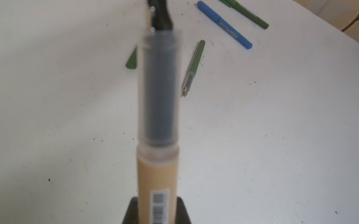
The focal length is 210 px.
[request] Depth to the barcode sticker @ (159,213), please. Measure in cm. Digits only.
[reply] 6.1
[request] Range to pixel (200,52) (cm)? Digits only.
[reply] 36.4
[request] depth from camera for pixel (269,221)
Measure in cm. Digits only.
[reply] 27.3
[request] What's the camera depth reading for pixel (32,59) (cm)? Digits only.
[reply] 28.8
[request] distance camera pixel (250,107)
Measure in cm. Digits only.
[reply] 34.2
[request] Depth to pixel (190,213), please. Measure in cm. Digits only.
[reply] 25.4
